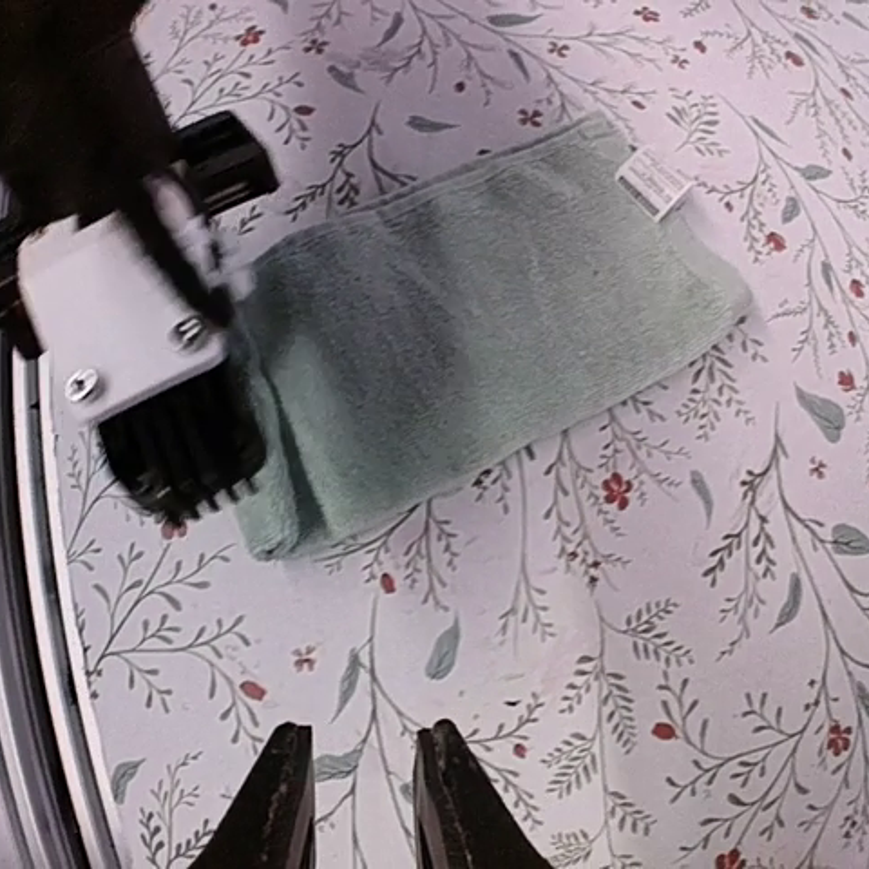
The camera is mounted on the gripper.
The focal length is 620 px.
### In the image from the wrist camera, what shift lines the gripper up on the white tag located at (656, 185) (centimeters)?
right by 14.9 and up by 8.4

### which direction should the robot hand go, and how much, to face the pale sage green terry towel located at (467, 315) straight on
Answer in centimeters.
right by 4.8 and up by 2.1

### Looking down the gripper's axis, how far ahead of the tips is the white tag located at (656, 185) (centimeters)?
22.9

### Would the hand remain short of the pale sage green terry towel located at (467, 315) following a 35cm forward move along its axis?
nope

